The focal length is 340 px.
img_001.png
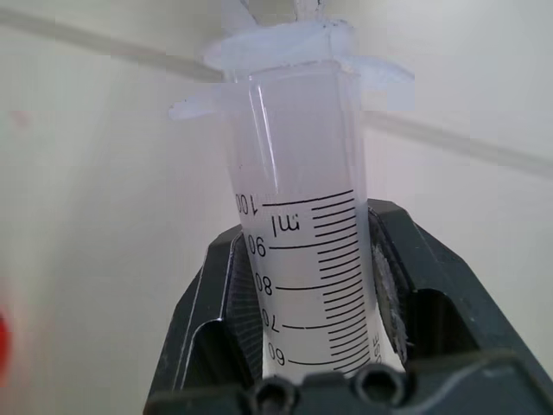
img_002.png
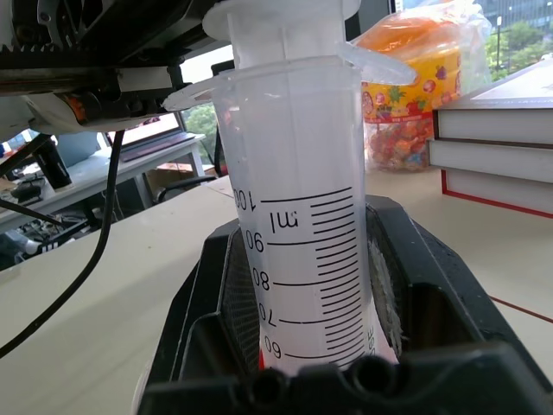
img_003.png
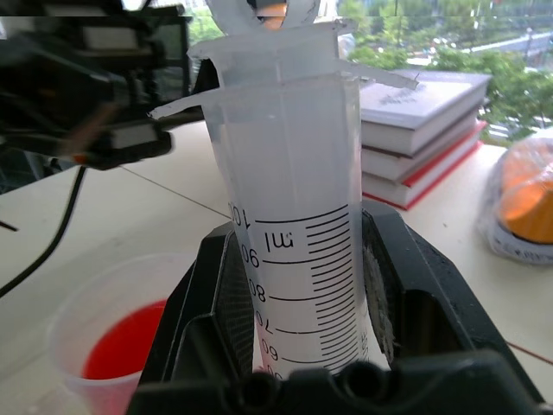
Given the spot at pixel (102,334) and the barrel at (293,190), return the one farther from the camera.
the spot at pixel (102,334)
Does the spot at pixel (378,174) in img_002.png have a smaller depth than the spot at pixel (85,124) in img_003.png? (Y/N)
N
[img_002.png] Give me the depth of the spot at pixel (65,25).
10 cm
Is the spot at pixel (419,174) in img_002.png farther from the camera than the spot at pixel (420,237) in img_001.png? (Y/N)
Y
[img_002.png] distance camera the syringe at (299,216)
8 cm
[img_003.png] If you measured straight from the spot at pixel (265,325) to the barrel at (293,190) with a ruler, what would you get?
4 cm
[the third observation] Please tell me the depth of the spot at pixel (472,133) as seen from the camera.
46 cm
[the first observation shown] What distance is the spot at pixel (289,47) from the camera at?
7 cm
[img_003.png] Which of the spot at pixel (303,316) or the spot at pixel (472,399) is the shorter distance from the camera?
the spot at pixel (472,399)
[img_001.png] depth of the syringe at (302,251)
8 cm
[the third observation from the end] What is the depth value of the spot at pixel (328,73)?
7 cm
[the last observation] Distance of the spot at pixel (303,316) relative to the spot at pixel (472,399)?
4 cm
